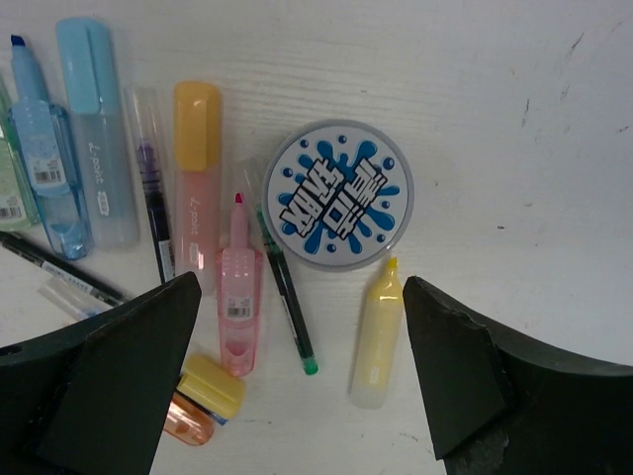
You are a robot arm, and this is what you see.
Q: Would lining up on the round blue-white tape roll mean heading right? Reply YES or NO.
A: YES
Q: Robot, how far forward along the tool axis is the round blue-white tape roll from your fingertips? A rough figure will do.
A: 3 cm more.
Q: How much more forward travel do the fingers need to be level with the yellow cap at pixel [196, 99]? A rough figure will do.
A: 10 cm along the approach axis.
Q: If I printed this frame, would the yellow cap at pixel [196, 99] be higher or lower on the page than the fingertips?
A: In the frame, the yellow cap at pixel [196, 99] appears higher than the fingertips.
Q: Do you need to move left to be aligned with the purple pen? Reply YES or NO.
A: YES
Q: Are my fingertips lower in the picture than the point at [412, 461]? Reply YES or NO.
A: NO.
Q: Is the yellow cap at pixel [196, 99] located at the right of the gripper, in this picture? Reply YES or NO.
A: NO
